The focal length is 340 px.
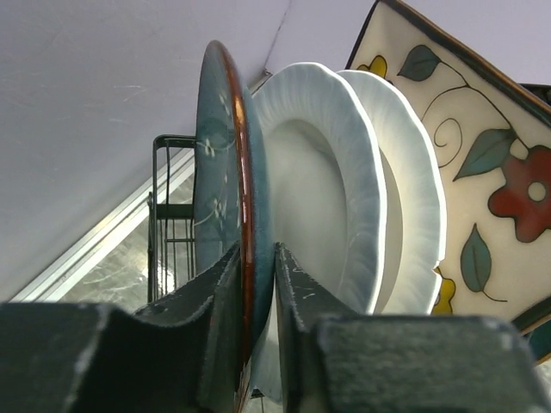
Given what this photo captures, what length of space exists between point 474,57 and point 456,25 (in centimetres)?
35.7

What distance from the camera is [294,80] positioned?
20.0 cm

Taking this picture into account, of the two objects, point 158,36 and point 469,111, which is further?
point 158,36

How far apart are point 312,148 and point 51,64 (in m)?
0.20

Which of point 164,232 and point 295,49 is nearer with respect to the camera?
point 164,232

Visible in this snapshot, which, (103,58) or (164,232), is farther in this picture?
(164,232)

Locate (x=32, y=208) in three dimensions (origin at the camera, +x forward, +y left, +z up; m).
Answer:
(0.340, 0.247, 0.000)

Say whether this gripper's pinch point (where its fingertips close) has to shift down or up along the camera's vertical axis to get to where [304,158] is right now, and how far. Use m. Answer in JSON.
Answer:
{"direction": "up", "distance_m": 0.050}

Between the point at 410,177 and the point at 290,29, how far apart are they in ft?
1.72

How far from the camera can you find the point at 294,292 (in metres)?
0.09

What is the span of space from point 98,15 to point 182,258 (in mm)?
312

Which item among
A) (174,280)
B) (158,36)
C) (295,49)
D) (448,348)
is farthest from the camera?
(295,49)

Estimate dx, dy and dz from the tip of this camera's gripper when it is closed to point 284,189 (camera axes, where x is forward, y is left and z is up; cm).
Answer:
(8.8, -1.3, 3.1)

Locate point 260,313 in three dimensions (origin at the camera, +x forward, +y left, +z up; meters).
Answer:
(0.122, 0.005, -0.038)

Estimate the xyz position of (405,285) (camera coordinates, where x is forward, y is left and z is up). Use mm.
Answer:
(157, -61, -36)

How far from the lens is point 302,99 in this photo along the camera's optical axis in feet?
0.64

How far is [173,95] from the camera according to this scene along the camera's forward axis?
16.74 inches

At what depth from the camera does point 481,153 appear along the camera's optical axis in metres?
0.16

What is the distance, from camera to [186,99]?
0.46 m

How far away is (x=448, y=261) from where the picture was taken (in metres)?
0.18

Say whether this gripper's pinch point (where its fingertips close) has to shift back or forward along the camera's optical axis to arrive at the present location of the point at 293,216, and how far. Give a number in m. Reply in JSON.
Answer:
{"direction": "forward", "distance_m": 0.079}

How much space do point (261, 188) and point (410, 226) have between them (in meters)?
0.08

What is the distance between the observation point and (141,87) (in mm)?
355

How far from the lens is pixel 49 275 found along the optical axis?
447 mm

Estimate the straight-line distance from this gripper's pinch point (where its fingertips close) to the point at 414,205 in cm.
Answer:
7.4

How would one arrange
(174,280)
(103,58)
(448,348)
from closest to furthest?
(448,348) → (103,58) → (174,280)

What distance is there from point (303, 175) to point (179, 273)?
310mm
